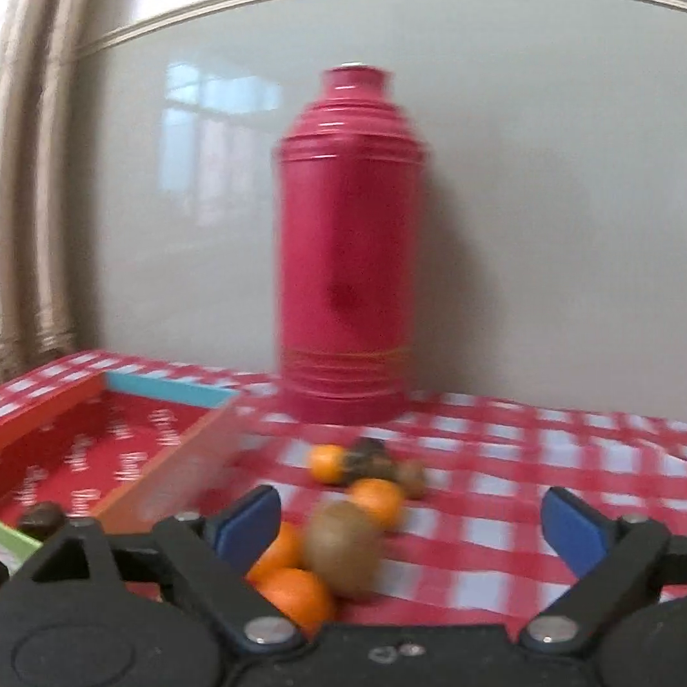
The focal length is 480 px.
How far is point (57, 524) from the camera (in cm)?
24.3
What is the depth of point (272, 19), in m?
0.503
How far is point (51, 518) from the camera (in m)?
0.241
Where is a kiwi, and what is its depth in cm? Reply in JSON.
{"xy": [344, 548], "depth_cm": 24.3}
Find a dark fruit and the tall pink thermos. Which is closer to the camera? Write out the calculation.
Dark fruit: at (368, 455), depth ≈ 36.2 cm
Tall pink thermos: at (352, 245), depth ≈ 40.2 cm
Comparison: 36.2 < 40.2
Closer to the camera: dark fruit
